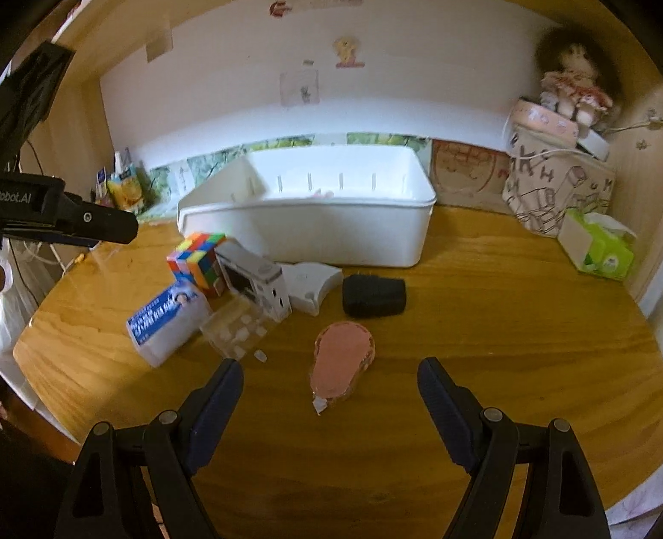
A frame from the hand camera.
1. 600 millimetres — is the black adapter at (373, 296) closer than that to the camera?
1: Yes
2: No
1
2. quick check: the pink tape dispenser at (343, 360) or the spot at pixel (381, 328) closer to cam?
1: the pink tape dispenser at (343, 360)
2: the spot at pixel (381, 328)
1
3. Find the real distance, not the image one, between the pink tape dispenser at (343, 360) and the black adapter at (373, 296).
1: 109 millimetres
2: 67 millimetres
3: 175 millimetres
2
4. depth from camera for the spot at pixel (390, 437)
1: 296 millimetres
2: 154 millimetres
2
